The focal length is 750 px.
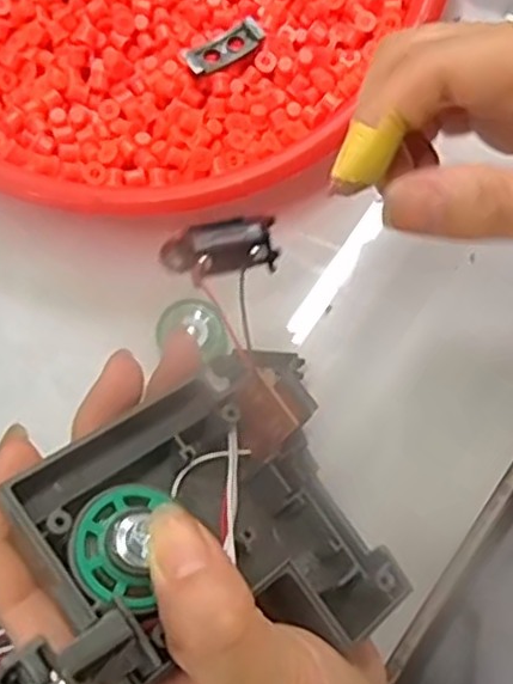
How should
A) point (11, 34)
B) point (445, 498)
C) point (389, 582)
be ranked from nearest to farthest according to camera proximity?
point (389, 582) → point (445, 498) → point (11, 34)

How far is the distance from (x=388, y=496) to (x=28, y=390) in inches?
6.07

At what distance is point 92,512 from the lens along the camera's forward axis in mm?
178

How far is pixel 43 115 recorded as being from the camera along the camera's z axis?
311 mm

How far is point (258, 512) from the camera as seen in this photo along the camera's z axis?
0.215 meters

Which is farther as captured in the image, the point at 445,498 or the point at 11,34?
the point at 11,34

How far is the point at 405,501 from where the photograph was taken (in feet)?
0.979

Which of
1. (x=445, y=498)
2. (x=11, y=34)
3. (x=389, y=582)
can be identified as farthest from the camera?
(x=11, y=34)

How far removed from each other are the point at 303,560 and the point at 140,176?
167 mm

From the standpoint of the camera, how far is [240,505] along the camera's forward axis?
0.214 meters

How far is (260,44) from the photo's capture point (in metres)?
0.312

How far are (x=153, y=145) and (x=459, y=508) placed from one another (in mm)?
191

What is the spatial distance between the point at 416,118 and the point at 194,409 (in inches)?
3.86

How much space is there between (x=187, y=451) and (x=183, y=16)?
0.210 meters

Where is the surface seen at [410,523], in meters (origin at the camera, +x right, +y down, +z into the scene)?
(0.063, 0.074, 0.299)

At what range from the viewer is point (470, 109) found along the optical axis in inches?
7.41

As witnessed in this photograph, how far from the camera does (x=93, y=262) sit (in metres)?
0.315

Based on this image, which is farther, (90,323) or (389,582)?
(90,323)

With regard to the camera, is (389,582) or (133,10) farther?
(133,10)

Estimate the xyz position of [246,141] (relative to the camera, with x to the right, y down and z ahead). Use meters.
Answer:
(-0.003, -0.081, 0.303)

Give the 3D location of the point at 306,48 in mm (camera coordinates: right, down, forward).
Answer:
(22, -124, 315)

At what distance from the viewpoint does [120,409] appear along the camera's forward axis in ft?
0.644
